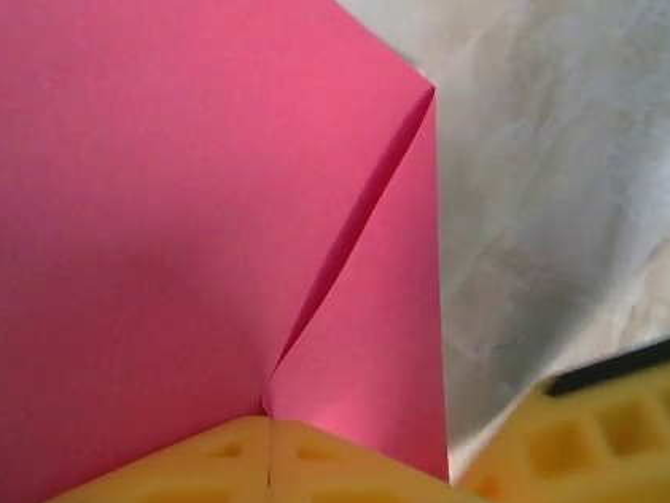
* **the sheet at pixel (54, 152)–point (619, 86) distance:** 12.0 centimetres
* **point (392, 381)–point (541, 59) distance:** 6.2 centimetres
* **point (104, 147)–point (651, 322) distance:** 19.5 centimetres
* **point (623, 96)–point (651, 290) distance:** 8.1 centimetres
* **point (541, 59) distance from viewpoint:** 11.3 centimetres
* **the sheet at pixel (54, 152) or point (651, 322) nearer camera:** the sheet at pixel (54, 152)
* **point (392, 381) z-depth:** 11.3 centimetres
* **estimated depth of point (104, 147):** 6.1 centimetres
